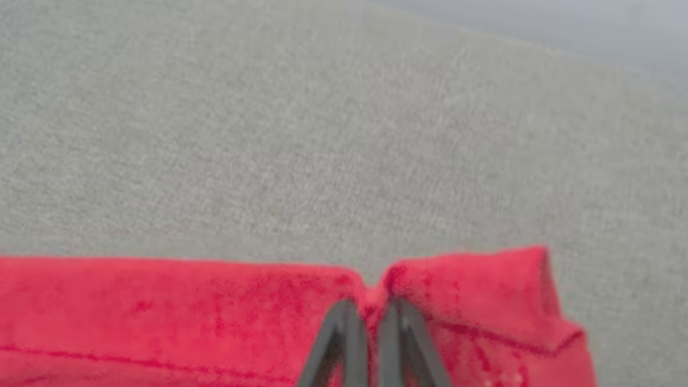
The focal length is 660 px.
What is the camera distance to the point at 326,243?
0.984ft

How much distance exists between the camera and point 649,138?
334 mm

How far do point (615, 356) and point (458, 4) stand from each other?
0.364 meters

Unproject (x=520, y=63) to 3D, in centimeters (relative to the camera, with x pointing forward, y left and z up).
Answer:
(37.2, -9.7, 7.1)

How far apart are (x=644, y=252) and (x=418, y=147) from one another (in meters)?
0.117

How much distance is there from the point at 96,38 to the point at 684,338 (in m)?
0.344

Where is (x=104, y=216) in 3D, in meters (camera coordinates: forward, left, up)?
(0.314, 0.113, -0.012)

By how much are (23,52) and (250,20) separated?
12.9 centimetres

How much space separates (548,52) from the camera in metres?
0.377

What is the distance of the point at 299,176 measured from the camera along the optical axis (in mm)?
324

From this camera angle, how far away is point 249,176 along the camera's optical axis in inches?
12.81

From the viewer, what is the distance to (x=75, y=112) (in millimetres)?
355

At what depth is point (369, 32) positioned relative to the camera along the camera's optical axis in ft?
1.279

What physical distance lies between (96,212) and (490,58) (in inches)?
8.78

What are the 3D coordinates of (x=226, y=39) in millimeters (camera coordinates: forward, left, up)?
(389, 66, 86)

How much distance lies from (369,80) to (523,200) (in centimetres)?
10.9

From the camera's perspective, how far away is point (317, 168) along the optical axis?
327 millimetres

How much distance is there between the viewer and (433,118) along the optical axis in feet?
1.133
